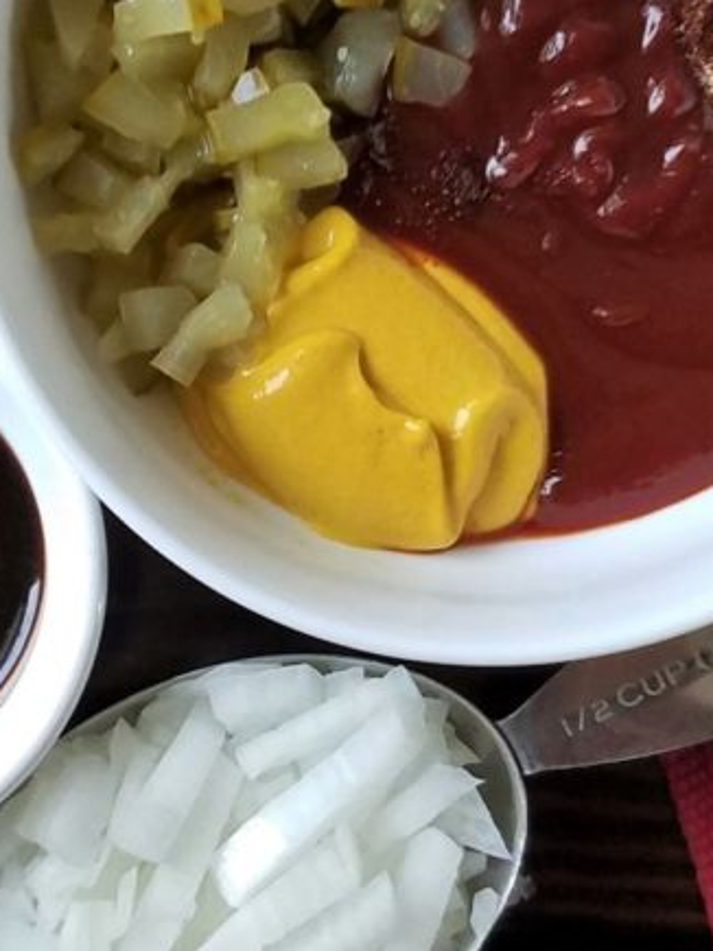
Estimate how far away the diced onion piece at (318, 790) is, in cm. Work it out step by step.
Edges: (217, 888), (421, 717)
Physical span: about 4.1 cm
Apparent span = sqrt((421 - 217)^2 + (888 - 717)^2) = 266 px
Focal length: about 1790 px
Depth = focal length * physical span / apparent span = 1790 * 4.1 / 266 = 27.6 cm
